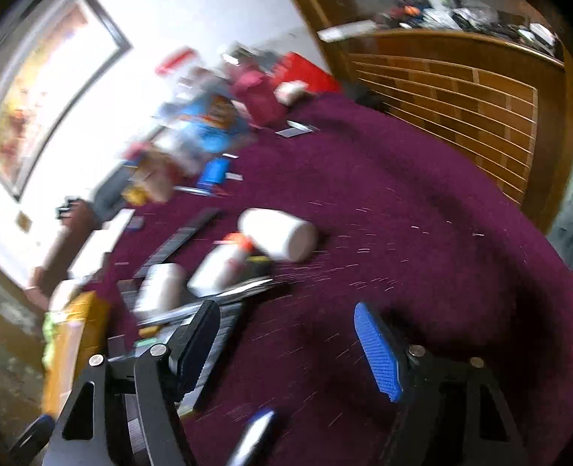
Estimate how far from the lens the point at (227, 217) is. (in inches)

I'd say 10.8 in.

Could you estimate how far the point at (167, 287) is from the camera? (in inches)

That's 8.0 in.

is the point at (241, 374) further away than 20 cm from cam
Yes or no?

No.

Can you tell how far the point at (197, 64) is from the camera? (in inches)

Approximately 11.7 in.

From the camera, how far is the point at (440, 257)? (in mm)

131 mm or so.

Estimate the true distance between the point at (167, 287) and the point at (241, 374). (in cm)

I'd say 11.8 cm.

